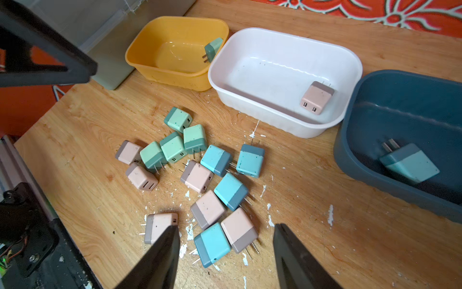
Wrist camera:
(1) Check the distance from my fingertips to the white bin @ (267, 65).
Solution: Approx. 366 mm.
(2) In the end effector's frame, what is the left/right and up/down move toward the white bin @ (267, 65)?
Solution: 93 mm right, 66 mm up.
